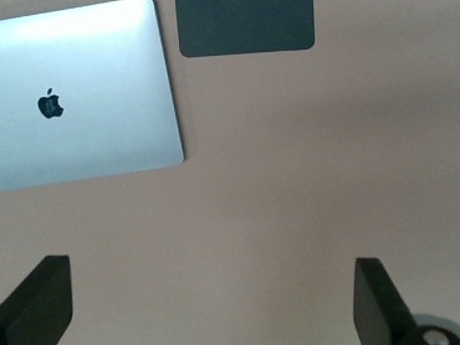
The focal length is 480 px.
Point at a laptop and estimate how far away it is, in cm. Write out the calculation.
Location: (46, 98)
Edges: (31, 15), (59, 181)
Apparent size = sqrt((59 - 31)^2 + (181 - 15)^2) = 168 px
Actual size ≈ 21.2 cm
Depth = focal length * actual size / apparent size = 480 * 21.2 / 168 = 60.6 cm
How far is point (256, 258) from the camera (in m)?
0.653
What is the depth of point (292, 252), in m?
0.652
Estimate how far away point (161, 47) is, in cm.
58.0
